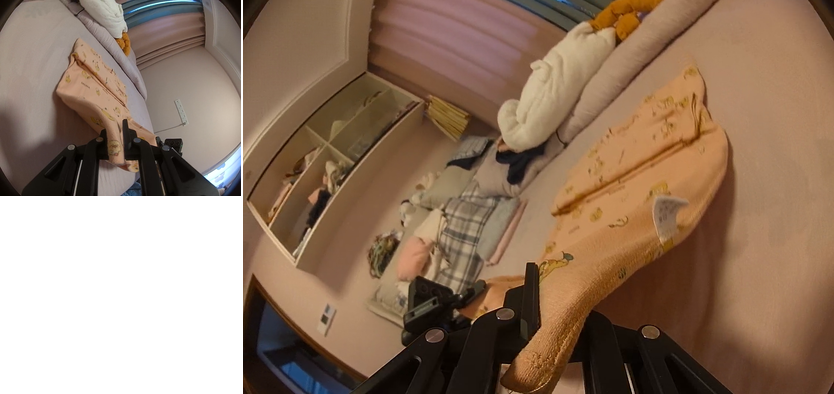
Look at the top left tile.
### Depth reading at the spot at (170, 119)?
approx. 50.8 inches

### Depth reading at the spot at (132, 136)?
approx. 3.4 inches

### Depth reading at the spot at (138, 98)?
approx. 34.2 inches

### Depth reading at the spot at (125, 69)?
approx. 30.9 inches

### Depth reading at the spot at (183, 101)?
approx. 50.1 inches

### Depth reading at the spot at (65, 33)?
approx. 9.1 inches

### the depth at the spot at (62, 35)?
approx. 8.5 inches

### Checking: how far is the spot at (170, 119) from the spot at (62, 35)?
approx. 61.1 inches

